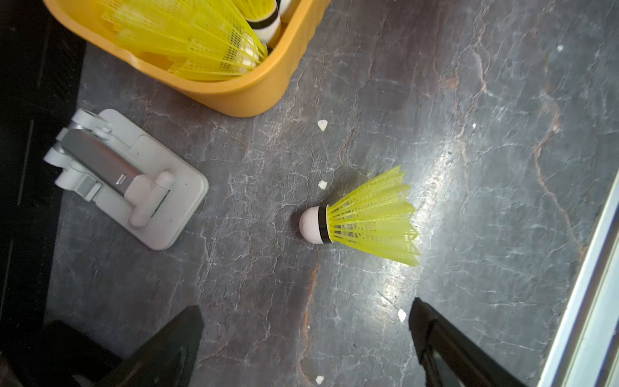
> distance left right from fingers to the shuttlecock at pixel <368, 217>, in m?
0.040 meters right
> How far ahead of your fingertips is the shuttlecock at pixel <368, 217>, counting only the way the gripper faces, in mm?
57 millimeters
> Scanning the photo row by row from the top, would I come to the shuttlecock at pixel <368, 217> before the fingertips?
yes
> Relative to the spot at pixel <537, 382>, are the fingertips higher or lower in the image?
higher
